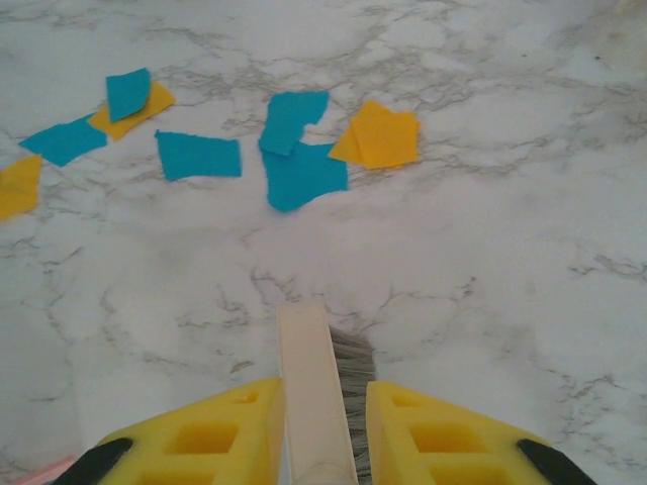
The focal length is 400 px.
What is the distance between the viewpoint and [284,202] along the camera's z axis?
291 millimetres

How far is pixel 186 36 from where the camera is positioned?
1.228 ft

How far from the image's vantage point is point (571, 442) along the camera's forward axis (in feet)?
0.71

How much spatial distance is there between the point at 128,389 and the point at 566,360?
0.864 feet

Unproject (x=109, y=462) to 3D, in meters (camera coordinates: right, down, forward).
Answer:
(-0.031, 0.031, 0.057)

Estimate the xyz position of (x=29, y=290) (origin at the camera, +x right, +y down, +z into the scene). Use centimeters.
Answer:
(-20.1, 3.1, 27.0)

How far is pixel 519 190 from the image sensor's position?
0.29 meters

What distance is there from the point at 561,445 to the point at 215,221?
25.4 cm

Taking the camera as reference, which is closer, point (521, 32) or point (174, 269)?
point (174, 269)

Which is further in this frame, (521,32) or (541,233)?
(521,32)

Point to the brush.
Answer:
(308, 374)

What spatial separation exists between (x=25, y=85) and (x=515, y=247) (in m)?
0.43

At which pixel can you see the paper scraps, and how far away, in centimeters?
(198, 156), 31.3 centimeters

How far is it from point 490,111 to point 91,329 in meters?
0.33

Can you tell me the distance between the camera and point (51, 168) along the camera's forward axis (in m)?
0.32

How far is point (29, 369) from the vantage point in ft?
0.81

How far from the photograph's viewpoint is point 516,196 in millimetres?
284

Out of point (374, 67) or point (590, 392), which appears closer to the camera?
point (590, 392)

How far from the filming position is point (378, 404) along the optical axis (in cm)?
7.7
